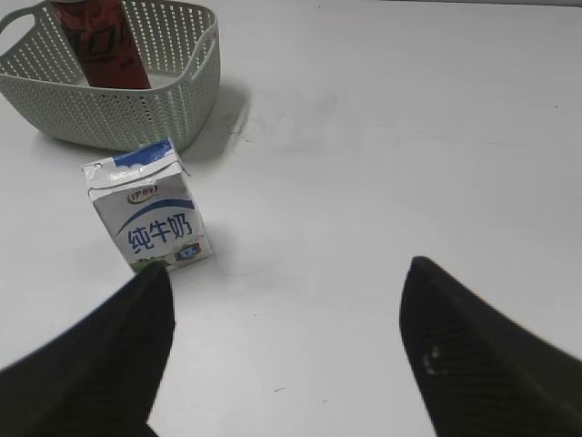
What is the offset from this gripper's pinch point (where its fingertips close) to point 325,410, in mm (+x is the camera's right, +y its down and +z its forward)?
(23, 116, 184)

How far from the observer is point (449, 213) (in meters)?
0.40

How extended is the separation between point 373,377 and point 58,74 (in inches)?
18.85

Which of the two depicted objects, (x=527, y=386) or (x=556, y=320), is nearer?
(x=527, y=386)

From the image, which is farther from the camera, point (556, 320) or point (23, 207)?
point (23, 207)

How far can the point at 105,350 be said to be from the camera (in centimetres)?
7.6

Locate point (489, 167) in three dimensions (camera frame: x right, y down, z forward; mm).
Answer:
(188, -32, 428)

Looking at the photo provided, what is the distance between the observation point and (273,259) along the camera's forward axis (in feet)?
1.26

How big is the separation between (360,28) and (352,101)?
152mm

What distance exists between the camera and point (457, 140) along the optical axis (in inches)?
17.91

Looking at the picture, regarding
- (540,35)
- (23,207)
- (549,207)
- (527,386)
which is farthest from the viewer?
(540,35)

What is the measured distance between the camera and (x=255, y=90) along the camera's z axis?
0.54 metres

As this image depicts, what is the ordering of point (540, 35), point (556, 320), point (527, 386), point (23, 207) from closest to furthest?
point (527, 386) → point (556, 320) → point (23, 207) → point (540, 35)

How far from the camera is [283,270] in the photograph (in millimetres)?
377

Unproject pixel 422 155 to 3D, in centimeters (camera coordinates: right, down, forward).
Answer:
(12.9, -4.7, 44.6)

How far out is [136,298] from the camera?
94 mm

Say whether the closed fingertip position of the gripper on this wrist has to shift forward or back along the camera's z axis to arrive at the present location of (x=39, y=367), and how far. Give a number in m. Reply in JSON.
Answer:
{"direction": "back", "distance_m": 0.051}

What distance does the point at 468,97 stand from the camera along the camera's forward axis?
1.622 ft

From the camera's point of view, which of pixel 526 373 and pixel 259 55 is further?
pixel 259 55

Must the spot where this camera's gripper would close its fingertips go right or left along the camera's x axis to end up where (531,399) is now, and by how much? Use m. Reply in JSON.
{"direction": "right", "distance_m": 0.037}

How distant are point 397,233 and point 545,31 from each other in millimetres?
370

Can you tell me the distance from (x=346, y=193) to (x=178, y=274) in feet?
0.56

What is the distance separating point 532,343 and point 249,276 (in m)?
0.31

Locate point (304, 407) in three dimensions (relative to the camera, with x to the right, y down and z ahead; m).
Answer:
(0.008, 0.141, 0.308)

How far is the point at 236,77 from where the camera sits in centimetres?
55.8

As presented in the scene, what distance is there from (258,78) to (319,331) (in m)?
0.33

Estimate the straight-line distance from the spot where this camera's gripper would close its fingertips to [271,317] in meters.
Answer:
0.24
